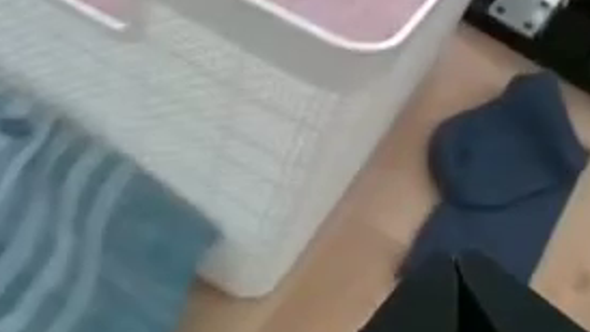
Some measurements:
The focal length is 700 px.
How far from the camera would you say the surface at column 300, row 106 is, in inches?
Around 11.1 in
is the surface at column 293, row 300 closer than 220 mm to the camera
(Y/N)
N
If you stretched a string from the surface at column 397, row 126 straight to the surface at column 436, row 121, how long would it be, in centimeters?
Around 3.7 cm
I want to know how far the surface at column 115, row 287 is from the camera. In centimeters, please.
Around 33.3 cm
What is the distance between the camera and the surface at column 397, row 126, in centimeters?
Around 55.5 cm
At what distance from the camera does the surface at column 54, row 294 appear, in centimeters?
Around 30.9 cm
